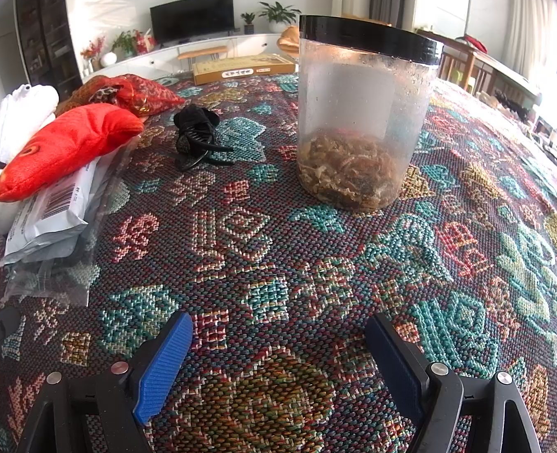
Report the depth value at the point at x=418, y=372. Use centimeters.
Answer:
6.3 centimeters
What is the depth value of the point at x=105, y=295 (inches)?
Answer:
4.8 inches
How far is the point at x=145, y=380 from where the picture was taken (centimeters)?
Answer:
6.0 centimeters
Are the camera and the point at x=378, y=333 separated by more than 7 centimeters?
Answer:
yep
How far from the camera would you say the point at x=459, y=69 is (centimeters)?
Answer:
134.0 centimeters
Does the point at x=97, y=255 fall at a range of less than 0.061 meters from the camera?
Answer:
nope
